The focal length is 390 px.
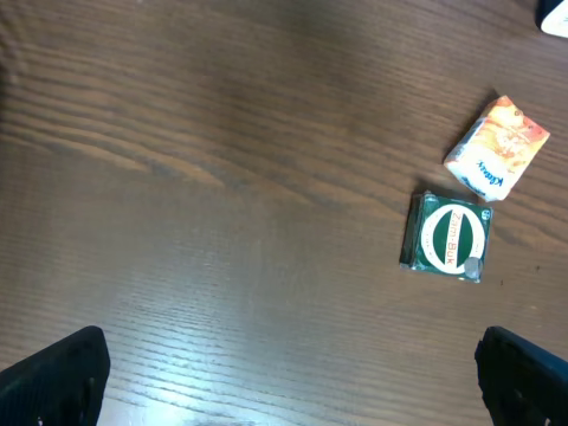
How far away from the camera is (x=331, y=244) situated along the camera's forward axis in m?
0.32

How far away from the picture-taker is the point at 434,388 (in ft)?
1.07

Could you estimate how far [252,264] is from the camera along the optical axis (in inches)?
12.36

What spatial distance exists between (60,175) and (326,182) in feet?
0.69

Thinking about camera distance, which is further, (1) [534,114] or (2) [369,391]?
(1) [534,114]

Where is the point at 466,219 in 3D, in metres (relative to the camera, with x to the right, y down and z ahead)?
(0.149, 0.005, 0.311)

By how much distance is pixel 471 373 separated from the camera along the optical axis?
33.1 cm

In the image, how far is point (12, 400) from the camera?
0.07 meters

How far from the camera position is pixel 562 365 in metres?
0.07

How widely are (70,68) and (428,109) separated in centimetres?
30.2

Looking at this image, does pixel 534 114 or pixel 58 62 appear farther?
pixel 534 114

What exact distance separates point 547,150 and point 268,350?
1.021 ft

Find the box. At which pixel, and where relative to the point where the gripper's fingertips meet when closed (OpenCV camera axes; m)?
(449, 237), offset (0.133, -0.014, 0.213)

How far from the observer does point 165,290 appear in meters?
0.30

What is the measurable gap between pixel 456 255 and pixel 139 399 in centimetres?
27.5

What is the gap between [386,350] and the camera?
1.061 feet

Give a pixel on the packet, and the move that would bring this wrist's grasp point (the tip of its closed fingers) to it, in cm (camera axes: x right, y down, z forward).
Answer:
(498, 147), offset (17.7, -8.8, 21.8)

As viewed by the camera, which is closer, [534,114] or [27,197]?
[27,197]

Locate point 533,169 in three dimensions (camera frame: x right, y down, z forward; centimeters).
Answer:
(22.9, -4.0, 34.8)
